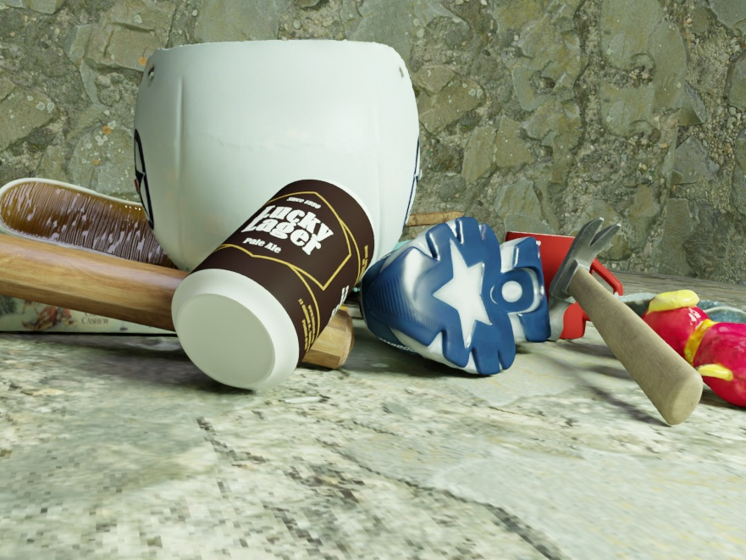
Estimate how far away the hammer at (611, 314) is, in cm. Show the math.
Edges: (578, 232), (680, 423)
Physical size parallel to the image plane ≈ 15.7 cm
Apparent size = √((680 - 578)² + (423 - 232)²) = 217 px
Focal length ≈ 780 px
Depth = focal length × physical size / apparent size = 780 × 15.7 / 217 = 56.4 cm
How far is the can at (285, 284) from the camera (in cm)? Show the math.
Edges: (196, 365), (359, 202)
Physical size parallel to the image plane ≈ 12.6 cm
Apparent size = √((359 - 196)² + (365 - 202)²) = 231 px
Depth = focal length × physical size / apparent size = 780 × 12.6 / 231 = 42.5 cm
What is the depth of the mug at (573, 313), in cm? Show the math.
Edges: (515, 231), (574, 339)
Physical size parallel to the image plane ≈ 12.2 cm
Apparent size = √((574 - 515)² + (339 - 231)²) = 123 px
Depth = focal length × physical size / apparent size = 780 × 12.2 / 123 = 77.4 cm
